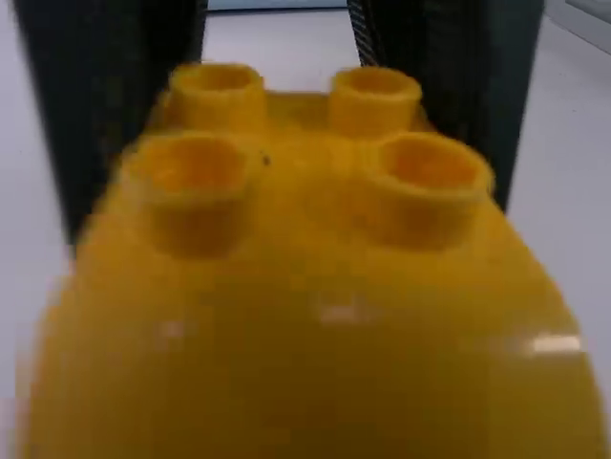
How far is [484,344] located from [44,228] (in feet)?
0.550

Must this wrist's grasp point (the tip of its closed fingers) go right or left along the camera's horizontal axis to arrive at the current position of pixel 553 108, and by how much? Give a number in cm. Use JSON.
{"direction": "right", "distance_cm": 13.8}

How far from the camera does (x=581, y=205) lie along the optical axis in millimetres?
154

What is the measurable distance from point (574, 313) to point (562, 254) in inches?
1.02

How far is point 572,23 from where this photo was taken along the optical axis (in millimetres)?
301

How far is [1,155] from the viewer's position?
187mm

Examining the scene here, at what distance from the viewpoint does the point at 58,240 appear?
0.144 metres

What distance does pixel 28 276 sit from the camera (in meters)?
0.131

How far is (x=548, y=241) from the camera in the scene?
14.0cm

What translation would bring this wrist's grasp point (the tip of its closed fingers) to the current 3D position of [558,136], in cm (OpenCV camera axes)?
(12.7, -8.5, 9.7)

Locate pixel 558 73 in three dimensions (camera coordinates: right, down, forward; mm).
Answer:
(163, -107, 247)

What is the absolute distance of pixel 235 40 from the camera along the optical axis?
0.301 m

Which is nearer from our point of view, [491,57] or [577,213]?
[491,57]

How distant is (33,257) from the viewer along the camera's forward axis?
138 mm

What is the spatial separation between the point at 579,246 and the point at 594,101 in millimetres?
132

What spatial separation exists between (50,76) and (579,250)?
16.1cm

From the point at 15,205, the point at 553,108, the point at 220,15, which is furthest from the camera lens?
the point at 220,15

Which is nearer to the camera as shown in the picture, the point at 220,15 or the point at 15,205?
the point at 15,205

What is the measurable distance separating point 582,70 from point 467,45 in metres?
0.282

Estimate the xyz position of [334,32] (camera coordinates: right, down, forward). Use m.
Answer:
(0.017, -0.169, 0.312)

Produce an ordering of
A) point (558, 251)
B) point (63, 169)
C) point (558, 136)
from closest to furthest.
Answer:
1. point (63, 169)
2. point (558, 251)
3. point (558, 136)

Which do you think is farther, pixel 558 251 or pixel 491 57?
pixel 558 251

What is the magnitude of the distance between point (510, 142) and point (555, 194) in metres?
0.144

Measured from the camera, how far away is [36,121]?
0.211 m

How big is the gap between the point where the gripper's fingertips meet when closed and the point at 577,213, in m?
0.128

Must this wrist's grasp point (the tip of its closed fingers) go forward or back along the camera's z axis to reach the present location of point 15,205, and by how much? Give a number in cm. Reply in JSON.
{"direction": "forward", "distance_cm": 6.5}

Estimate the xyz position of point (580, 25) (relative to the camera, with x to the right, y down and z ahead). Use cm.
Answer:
(21.1, -16.4, 29.3)
